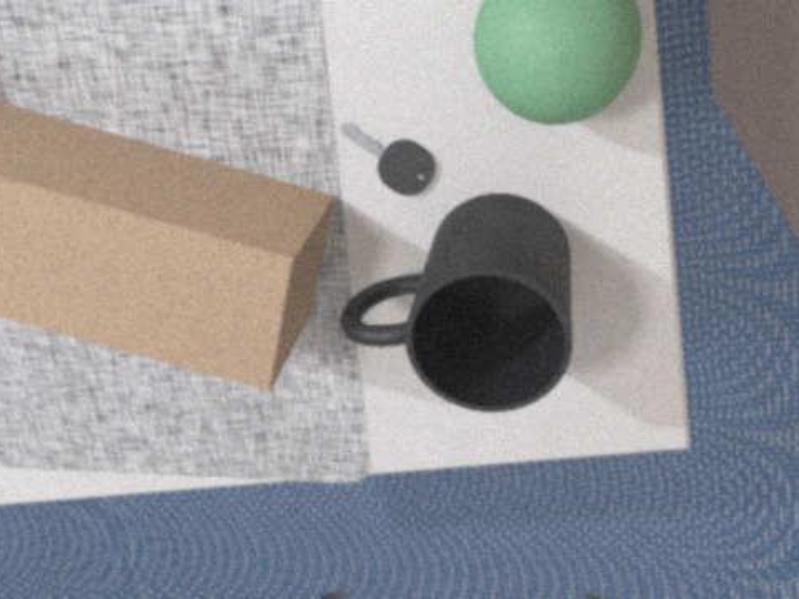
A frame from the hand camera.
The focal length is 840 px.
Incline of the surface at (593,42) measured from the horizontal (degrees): 25 deg
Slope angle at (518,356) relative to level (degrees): 90 deg
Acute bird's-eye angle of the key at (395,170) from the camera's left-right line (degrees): 31 deg
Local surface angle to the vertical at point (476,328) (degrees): 0 deg
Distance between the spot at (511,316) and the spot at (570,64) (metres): 0.16 metres
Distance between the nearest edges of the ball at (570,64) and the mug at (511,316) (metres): 0.05 metres
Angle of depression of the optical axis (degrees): 60 deg
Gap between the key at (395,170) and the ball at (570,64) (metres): 0.05 metres
